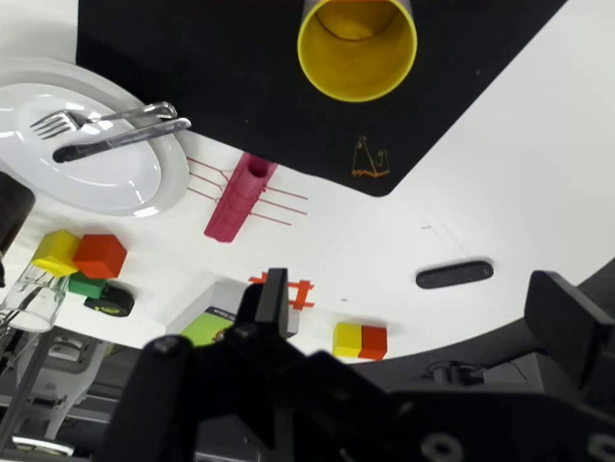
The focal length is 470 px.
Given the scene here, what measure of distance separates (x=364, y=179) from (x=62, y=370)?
224.2 cm

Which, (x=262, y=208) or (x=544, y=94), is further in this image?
(x=262, y=208)

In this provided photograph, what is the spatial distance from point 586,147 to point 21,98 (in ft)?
1.890

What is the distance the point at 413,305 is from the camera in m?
0.792

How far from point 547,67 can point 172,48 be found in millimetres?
341

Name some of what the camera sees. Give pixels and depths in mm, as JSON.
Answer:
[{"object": "thick green-covered book", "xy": [207, 327], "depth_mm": 803}]

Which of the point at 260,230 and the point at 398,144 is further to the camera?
the point at 260,230

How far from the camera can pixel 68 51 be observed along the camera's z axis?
0.449m

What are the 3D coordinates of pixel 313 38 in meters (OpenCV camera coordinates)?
(0.005, -0.156, 0.380)

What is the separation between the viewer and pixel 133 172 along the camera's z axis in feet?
1.810

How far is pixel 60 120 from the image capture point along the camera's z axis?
501 mm

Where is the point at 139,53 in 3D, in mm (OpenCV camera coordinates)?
(-156, -165, 443)

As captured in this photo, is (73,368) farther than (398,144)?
Yes

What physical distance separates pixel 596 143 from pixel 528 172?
0.072 m

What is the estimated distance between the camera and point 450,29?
1.297ft

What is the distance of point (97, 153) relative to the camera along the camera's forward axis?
0.525 metres

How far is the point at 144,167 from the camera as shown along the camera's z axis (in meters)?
0.538

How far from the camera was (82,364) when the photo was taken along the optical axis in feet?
7.580
